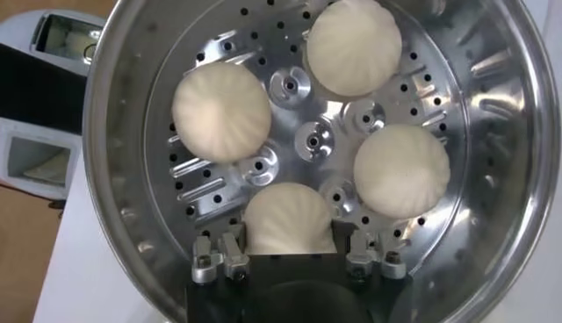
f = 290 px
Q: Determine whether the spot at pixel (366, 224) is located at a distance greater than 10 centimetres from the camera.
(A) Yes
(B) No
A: (A) Yes
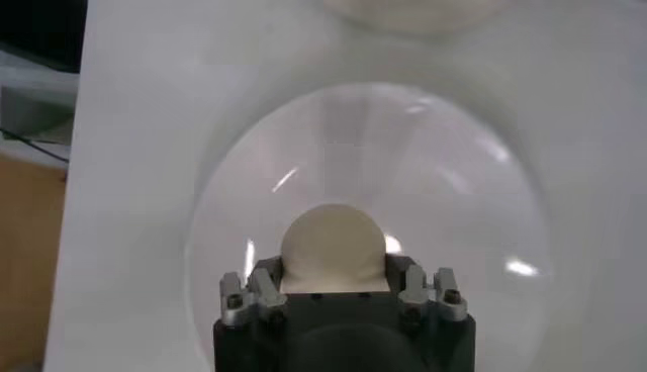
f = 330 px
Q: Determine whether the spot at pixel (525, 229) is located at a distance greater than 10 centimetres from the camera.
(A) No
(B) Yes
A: (B) Yes
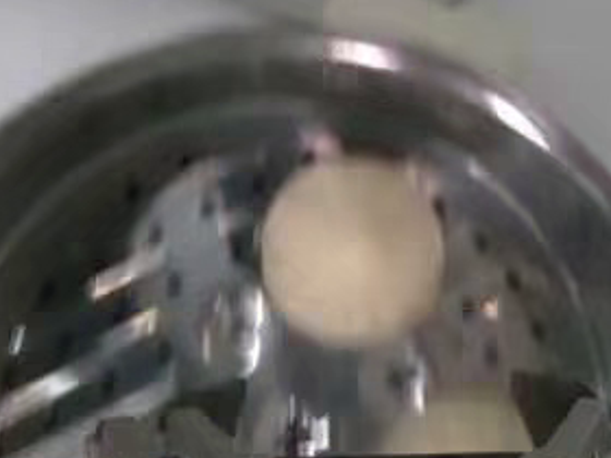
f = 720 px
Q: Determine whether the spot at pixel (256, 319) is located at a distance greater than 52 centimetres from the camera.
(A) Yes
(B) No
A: (B) No
